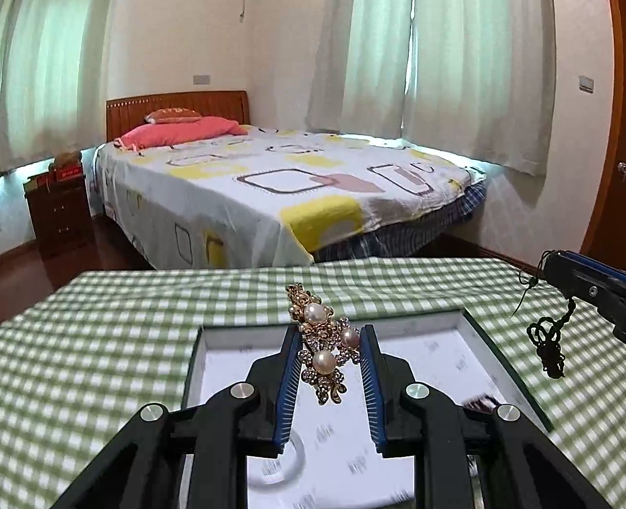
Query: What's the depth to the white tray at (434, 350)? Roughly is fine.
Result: About 33 cm.
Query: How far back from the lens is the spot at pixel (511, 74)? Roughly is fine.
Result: About 113 cm.
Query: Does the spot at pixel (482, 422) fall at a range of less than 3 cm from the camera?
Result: No.
